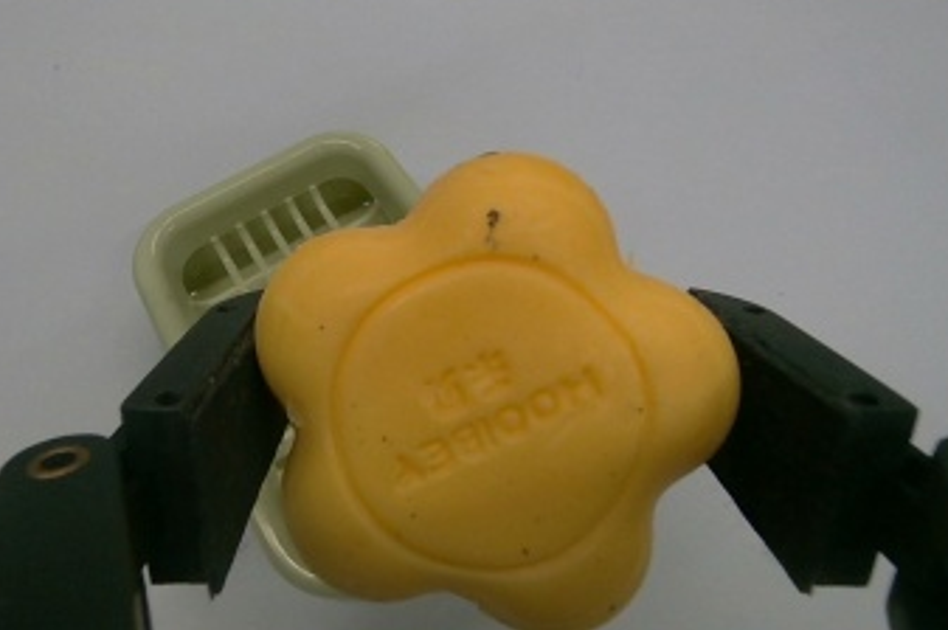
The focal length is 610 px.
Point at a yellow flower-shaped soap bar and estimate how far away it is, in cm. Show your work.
Pixel: (504, 381)
Edges: (317, 239), (640, 577)
Size in the image = sqrt((640 - 317)**2 + (577 - 239)**2) = 468 px
True size ~ 5.6 cm
Distance = focal length * true size / size in the image = 610 * 5.6 / 468 = 7.3 cm
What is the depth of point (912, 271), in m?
0.204
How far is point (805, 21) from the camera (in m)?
0.253
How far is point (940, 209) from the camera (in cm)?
21.4
